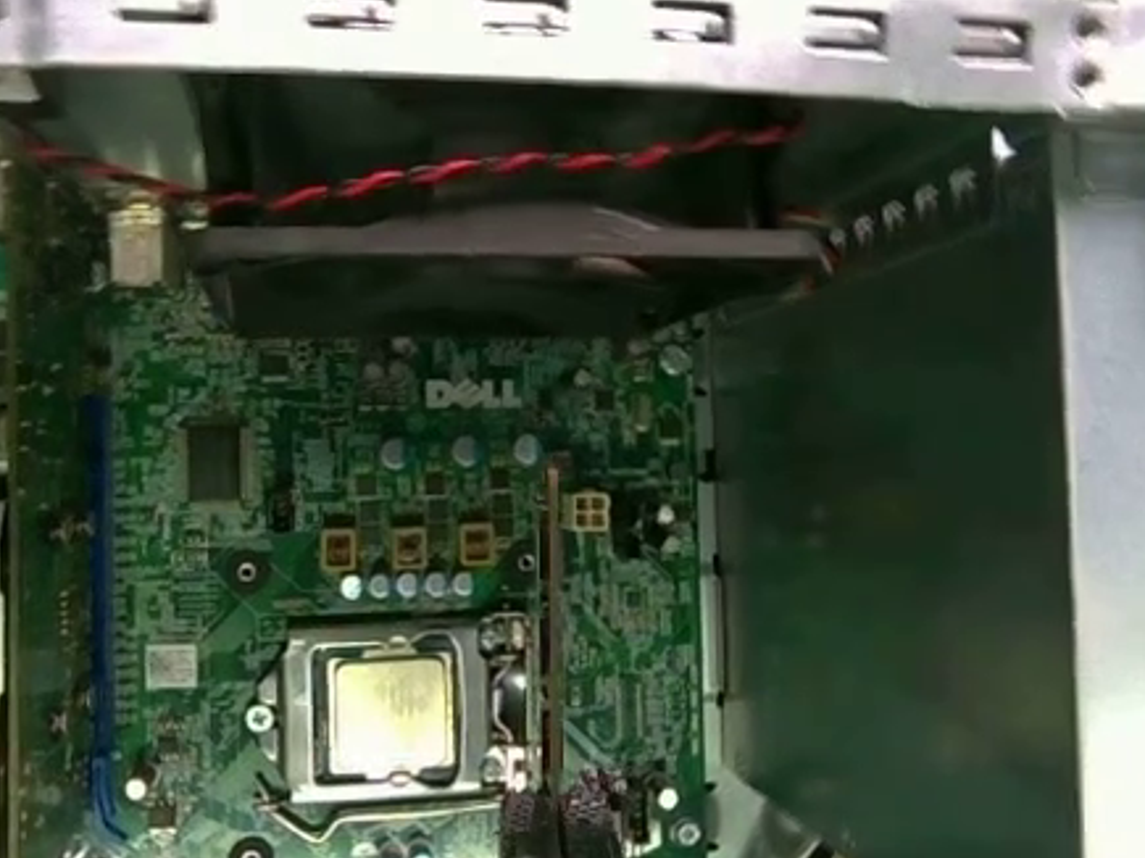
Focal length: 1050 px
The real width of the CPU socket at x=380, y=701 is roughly 6 centimetres.
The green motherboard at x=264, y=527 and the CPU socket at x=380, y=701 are 6 centimetres apart.
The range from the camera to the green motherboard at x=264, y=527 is 28 centimetres.
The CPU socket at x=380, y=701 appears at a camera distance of 27 centimetres.
